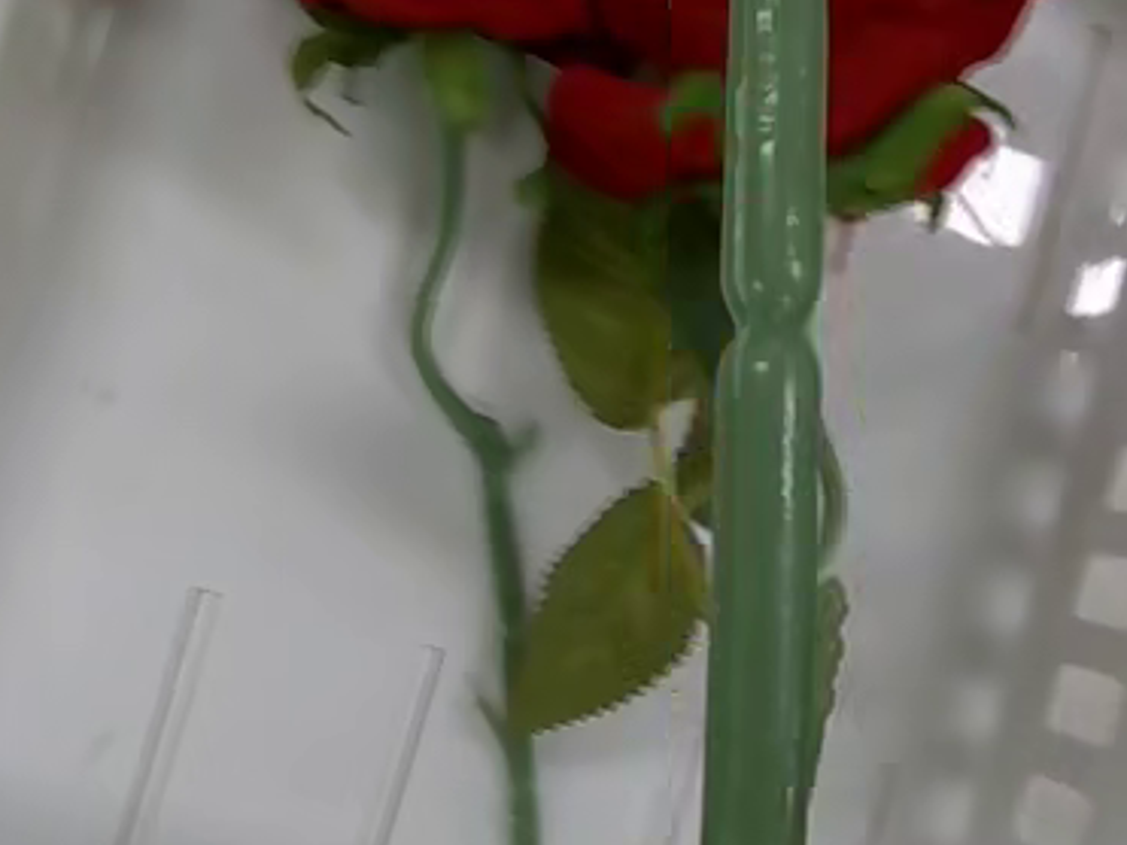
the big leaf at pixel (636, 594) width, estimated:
1.1 in
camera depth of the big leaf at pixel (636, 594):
8.9 in
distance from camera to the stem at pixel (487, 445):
9.8 in
